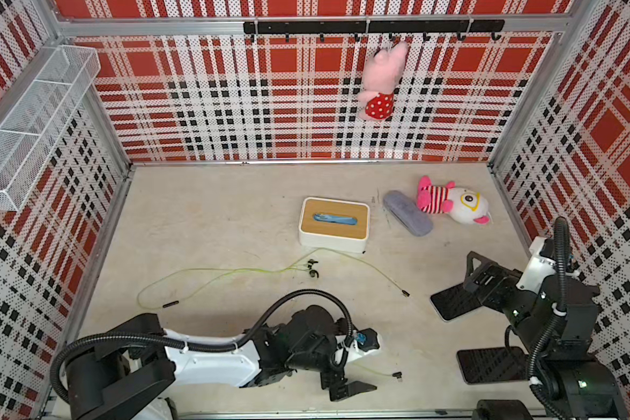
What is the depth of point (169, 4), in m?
0.890
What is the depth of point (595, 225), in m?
0.871
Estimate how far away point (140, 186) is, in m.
1.189
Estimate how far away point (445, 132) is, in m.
1.213
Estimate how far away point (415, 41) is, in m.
0.974
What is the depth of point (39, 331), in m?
0.866
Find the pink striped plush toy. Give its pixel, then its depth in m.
(466, 206), 1.018 m
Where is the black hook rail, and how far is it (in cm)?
(355, 29), 90.2 cm
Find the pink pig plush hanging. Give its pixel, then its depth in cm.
(383, 69), 92.6 cm
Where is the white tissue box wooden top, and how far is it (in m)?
(343, 225), 1.037 m
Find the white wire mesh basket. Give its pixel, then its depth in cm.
(1, 176), 69.5 cm
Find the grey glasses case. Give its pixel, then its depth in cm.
(402, 207), 108.6 cm
